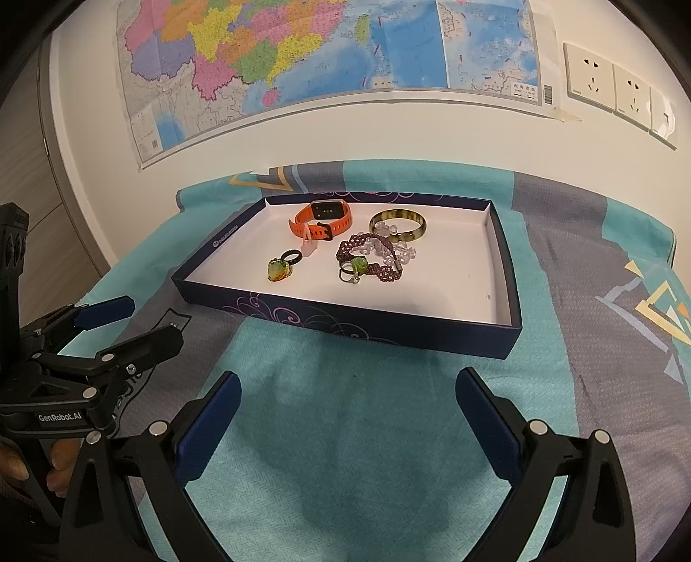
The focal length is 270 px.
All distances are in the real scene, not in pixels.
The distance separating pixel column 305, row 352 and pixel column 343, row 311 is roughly 4.2 centimeters.
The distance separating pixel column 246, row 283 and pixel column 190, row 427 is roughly 19.2 centimeters.
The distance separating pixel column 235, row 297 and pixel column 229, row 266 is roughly 9.3 centimeters.
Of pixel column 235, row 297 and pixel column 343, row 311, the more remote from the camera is pixel column 235, row 297.
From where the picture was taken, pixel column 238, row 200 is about 46.3 centimeters away.
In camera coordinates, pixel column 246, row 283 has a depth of 24.3 centimeters.
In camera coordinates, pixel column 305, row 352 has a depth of 17.7 centimeters.
